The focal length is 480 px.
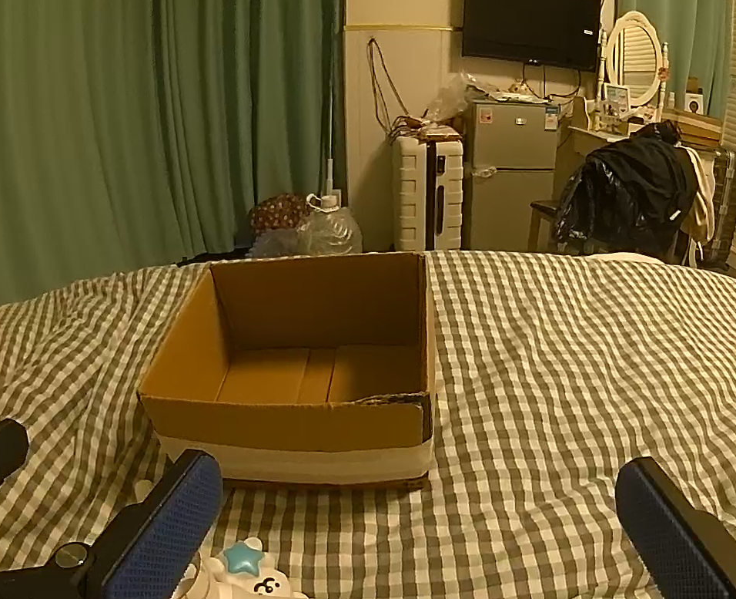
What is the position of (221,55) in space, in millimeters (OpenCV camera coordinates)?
(-764, -1222, 2094)

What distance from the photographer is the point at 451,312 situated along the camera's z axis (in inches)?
21.73

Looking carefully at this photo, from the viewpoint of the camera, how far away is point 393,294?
475 mm

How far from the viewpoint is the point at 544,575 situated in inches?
10.51

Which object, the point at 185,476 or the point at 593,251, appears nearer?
the point at 185,476

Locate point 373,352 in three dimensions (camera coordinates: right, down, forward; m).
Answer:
(0.005, 0.056, 0.501)

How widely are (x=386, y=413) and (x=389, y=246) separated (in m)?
2.255

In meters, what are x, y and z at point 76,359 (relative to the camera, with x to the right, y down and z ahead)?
(-0.317, 0.060, 0.441)

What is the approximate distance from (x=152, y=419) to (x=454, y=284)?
402 millimetres

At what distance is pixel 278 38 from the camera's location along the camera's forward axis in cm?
211.6

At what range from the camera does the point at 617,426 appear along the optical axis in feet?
1.292

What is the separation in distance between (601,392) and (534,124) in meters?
1.797

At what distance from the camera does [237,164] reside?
2.359m

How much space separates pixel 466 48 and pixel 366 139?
0.682 metres

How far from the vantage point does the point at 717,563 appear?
0.055m

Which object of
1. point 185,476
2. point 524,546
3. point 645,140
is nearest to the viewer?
point 185,476

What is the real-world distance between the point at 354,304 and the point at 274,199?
2017 mm

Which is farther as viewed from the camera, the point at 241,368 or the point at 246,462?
the point at 241,368

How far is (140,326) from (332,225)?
1.324m

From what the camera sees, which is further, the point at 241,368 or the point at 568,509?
the point at 241,368

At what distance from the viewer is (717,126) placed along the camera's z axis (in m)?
1.809

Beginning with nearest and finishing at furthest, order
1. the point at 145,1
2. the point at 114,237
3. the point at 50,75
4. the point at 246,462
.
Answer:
the point at 246,462, the point at 50,75, the point at 114,237, the point at 145,1

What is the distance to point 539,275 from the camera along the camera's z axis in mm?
629
